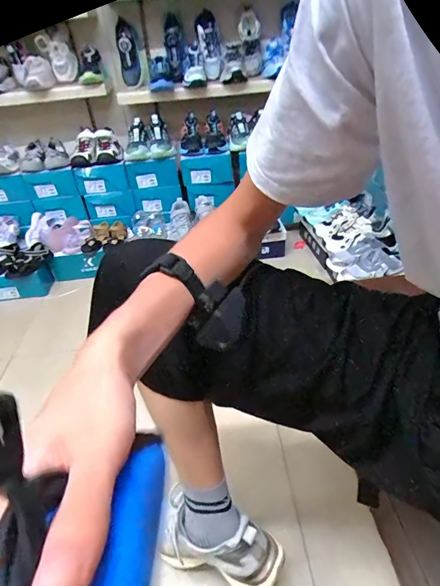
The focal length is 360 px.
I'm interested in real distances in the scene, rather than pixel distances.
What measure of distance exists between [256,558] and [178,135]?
1390mm

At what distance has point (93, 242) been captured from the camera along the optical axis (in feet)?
4.778

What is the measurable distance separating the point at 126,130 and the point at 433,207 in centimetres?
141.8

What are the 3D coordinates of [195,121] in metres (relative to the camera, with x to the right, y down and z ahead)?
(-0.099, -0.701, 1.474)

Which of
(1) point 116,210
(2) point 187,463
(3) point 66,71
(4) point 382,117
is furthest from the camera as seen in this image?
(1) point 116,210

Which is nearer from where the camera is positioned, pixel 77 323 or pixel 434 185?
pixel 434 185

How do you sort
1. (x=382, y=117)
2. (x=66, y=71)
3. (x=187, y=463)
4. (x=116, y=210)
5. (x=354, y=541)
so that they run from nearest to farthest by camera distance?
(x=382, y=117)
(x=187, y=463)
(x=354, y=541)
(x=66, y=71)
(x=116, y=210)

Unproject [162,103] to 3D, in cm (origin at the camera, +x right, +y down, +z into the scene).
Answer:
(-23.0, -75.4, 143.1)

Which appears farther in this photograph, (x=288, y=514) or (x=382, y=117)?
(x=288, y=514)

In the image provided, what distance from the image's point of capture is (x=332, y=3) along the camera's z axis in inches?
9.62

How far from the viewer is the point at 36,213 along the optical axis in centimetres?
155.7

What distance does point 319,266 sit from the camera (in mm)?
1509

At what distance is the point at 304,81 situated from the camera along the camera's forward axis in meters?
0.282

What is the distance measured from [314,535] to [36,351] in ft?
3.738

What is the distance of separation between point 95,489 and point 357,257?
44.01 inches

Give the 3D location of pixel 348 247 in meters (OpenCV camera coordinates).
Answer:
(0.444, -0.157, 1.241)

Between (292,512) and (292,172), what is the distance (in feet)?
2.236

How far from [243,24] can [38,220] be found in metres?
1.132

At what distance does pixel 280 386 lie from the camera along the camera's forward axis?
1.573 feet

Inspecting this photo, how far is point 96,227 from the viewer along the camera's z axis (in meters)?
1.518

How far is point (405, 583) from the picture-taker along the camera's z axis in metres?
0.598

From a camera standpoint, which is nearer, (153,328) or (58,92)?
(153,328)

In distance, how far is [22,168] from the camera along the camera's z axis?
1.506 m
